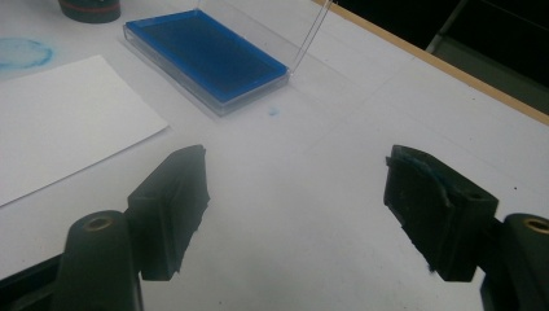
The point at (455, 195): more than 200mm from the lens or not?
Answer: no
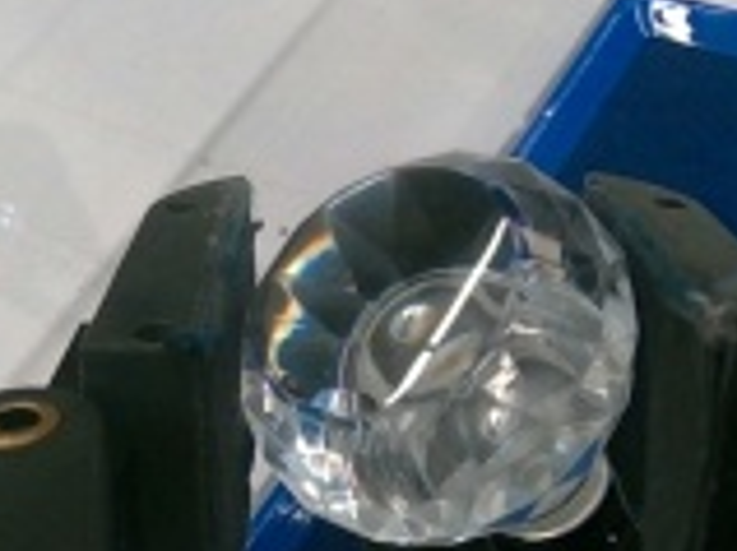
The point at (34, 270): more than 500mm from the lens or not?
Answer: no
